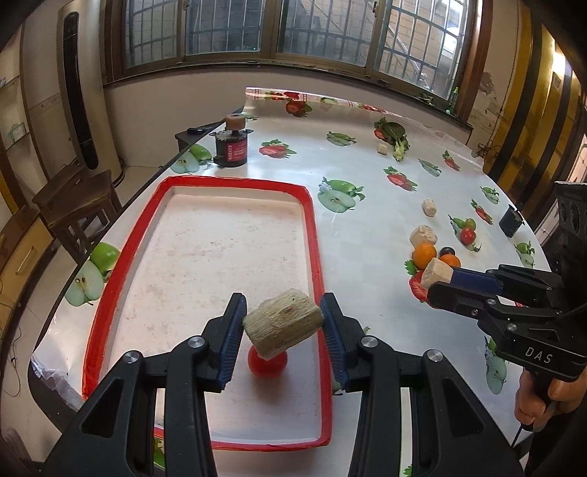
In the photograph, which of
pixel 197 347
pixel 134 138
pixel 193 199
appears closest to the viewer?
pixel 197 347

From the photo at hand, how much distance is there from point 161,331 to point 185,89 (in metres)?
1.61

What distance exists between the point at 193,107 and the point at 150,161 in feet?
2.31

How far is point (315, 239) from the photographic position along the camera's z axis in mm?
241

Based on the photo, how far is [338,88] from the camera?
108.9cm

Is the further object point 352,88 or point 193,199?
point 352,88

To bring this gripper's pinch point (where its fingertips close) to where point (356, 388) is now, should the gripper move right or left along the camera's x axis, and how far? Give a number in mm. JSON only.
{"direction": "right", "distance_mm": 27}

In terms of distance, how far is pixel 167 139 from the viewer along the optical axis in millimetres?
1493

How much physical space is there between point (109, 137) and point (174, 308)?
192.9cm

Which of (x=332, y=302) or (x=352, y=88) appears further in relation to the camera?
(x=352, y=88)

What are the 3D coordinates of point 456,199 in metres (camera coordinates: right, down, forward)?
(0.413, -0.097, 0.412)

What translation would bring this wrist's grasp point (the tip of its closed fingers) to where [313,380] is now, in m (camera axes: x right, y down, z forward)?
(0.027, 0.086, 0.038)

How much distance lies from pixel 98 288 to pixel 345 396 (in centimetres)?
27.6

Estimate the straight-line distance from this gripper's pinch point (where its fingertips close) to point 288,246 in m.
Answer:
0.14

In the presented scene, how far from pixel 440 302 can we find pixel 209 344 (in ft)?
0.48

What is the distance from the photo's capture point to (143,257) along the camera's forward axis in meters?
0.23

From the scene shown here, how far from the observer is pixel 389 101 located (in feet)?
3.48

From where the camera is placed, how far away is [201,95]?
1.22m

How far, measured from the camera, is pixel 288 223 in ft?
0.95

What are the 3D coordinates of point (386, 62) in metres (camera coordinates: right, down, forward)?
(0.682, -1.164, 1.014)

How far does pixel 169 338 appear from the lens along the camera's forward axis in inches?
6.85

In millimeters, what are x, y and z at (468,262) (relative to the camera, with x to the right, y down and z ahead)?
(311, 37, 282)

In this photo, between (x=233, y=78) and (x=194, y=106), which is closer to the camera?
(x=233, y=78)

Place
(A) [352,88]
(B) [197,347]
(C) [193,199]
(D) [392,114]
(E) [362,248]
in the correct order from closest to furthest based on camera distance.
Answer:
(B) [197,347]
(E) [362,248]
(C) [193,199]
(D) [392,114]
(A) [352,88]

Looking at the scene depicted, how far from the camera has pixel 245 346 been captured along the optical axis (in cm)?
18.3

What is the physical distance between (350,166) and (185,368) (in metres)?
0.45

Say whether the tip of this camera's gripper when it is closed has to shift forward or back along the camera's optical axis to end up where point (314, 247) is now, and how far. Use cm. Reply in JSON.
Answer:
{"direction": "forward", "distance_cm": 10.7}
